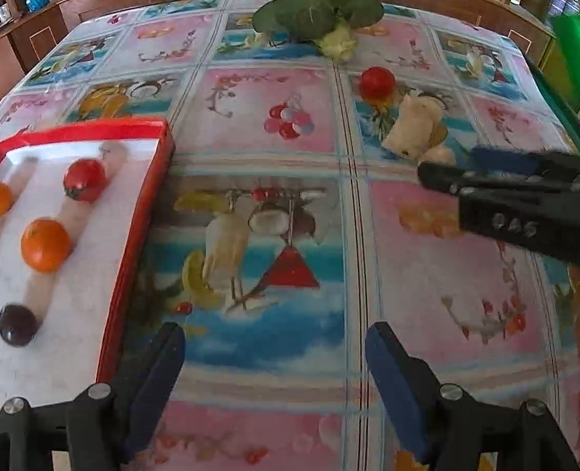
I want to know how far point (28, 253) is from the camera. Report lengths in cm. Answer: roughly 14.7 centimetres
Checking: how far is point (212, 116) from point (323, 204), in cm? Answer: roughly 12.4 centimetres
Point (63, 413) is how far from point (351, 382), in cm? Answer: roughly 13.1 centimetres
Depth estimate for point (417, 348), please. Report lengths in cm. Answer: roughly 15.8 centimetres
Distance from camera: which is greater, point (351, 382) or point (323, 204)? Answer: point (323, 204)
